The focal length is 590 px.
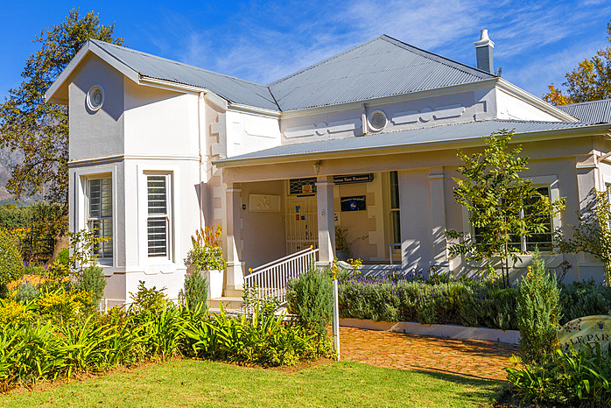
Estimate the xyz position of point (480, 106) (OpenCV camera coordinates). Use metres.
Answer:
(4.59, -2.57, 15.50)

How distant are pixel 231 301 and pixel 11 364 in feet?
26.2

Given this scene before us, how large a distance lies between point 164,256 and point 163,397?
8.54 meters

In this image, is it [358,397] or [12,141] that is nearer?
[358,397]

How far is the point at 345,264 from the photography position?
15191 mm

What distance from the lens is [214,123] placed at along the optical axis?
16.4 meters

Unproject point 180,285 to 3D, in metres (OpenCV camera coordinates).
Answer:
(-3.27, 2.13, 15.52)

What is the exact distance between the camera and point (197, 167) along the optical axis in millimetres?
16309

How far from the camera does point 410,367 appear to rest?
921cm

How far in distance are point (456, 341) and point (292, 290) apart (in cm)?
364

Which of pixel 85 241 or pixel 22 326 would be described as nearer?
pixel 22 326

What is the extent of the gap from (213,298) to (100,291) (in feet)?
9.50

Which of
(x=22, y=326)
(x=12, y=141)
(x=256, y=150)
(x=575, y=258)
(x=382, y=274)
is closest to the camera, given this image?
(x=22, y=326)

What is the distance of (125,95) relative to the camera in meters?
15.4

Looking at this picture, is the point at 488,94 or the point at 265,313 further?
the point at 488,94

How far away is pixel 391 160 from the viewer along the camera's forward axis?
1418cm

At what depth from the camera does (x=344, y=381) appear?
26.9 ft

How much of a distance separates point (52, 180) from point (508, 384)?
24547 mm

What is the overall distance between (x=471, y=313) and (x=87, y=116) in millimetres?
11225

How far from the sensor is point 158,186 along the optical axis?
15.7m

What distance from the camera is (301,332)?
31.6 feet

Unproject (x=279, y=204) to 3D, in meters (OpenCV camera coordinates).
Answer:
(-0.83, 0.00, 18.83)

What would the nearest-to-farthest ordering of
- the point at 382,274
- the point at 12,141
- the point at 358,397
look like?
the point at 358,397 → the point at 382,274 → the point at 12,141
